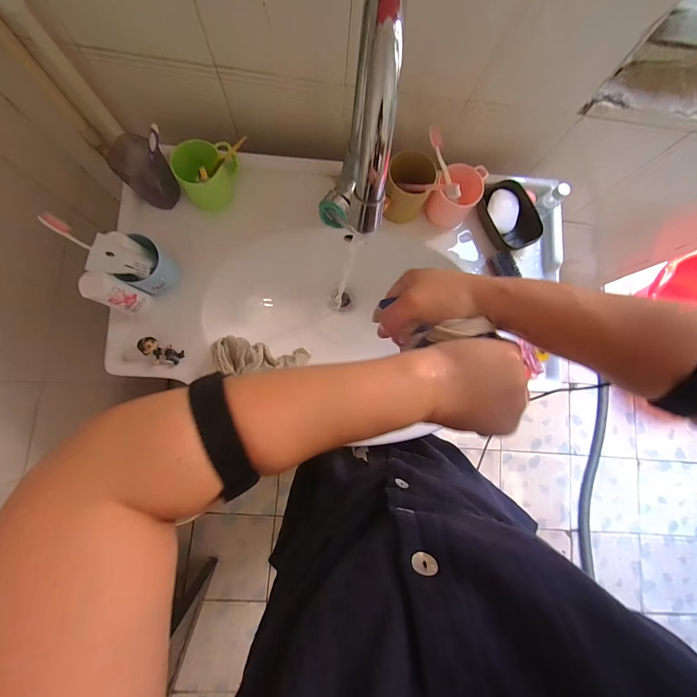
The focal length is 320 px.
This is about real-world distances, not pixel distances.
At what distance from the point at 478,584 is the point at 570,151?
173.3cm

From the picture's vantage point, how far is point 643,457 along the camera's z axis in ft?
5.183

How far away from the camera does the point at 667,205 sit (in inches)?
43.32

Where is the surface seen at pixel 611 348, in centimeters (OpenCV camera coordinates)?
(19.7, 0.0, 24.3)

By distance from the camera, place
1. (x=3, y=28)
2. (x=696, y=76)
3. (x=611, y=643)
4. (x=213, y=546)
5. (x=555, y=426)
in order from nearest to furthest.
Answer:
(x=611, y=643) → (x=3, y=28) → (x=696, y=76) → (x=213, y=546) → (x=555, y=426)

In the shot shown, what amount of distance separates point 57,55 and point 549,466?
1826mm

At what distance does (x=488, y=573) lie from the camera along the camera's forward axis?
0.182 metres

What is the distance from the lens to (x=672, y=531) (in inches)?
55.40

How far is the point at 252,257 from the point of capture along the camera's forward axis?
630 millimetres

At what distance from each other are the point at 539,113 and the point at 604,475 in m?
1.508

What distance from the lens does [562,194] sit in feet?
1.798

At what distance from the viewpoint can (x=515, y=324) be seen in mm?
279

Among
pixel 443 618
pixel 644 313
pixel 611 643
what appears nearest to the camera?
pixel 611 643

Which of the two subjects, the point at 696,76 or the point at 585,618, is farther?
the point at 696,76

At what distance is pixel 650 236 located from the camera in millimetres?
1207

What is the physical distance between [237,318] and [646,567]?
1.906 metres

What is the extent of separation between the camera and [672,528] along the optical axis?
1.407 metres

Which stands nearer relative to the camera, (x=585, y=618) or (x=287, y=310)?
(x=585, y=618)

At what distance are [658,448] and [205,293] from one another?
79.62 inches

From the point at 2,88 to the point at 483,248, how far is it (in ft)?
2.998

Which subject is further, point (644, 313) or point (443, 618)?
point (644, 313)

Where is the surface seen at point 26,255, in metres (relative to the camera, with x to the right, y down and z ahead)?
(-0.648, -0.188, 0.655)

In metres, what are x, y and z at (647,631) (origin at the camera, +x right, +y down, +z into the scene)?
(0.125, 0.119, 0.136)
